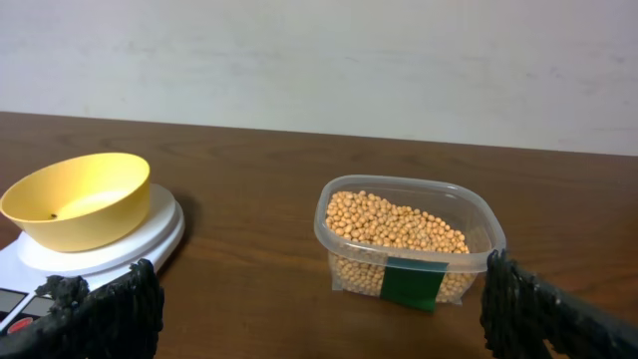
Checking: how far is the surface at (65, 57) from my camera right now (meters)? Around 0.603 meters.
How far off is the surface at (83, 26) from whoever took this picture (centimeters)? About 56.8 centimeters.
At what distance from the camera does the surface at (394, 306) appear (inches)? Maybe 11.2 inches.
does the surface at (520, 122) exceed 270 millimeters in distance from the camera yes
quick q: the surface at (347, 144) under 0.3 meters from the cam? no
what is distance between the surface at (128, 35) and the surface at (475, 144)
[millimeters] Best guess: 652 millimeters.
